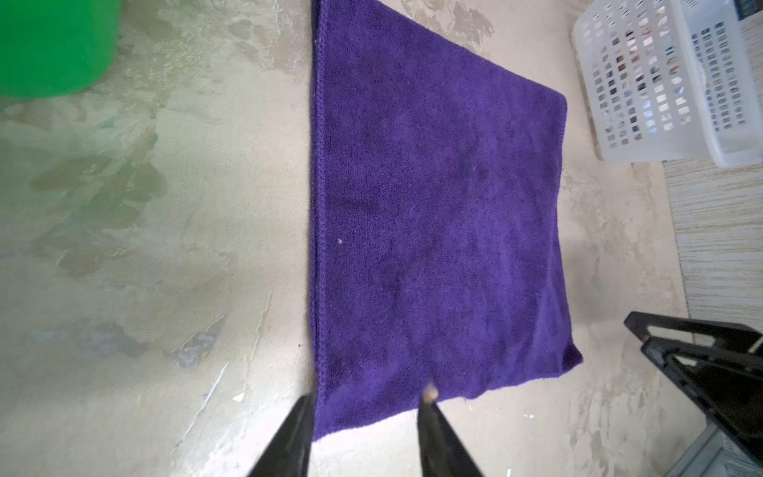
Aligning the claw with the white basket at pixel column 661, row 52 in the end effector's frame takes thirty-three centimetres to the right and twelve centimetres up.
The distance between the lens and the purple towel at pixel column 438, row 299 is twenty-one centimetres.
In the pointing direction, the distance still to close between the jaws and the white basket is twenty-eight centimetres.
